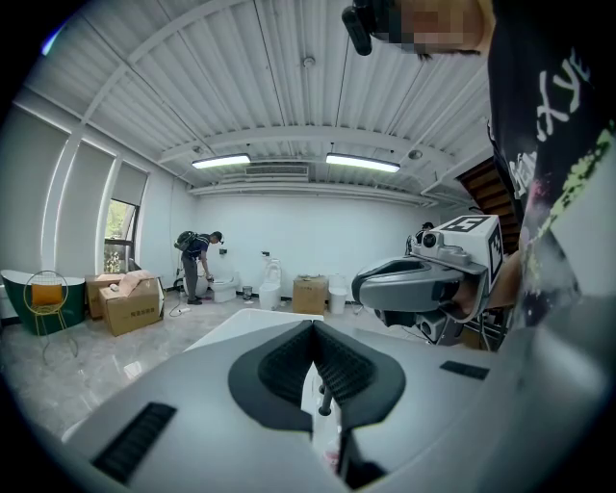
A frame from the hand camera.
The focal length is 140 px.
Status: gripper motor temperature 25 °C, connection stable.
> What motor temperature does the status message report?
25 °C
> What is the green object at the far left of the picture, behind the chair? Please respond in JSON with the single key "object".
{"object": "bathtub"}
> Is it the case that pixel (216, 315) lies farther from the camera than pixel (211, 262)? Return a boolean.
false
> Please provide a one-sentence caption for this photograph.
A wide-angle view from a gripper shows a bright room with toilets along the far wall and a person bending over one of them.
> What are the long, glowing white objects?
Ceiling lights
